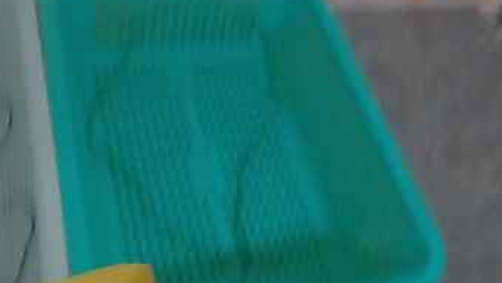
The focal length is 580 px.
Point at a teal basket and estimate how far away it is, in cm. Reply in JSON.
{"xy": [228, 155], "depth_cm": 55.4}
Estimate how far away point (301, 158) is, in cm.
57.5
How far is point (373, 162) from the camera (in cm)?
49.9
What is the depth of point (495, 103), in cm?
74.8
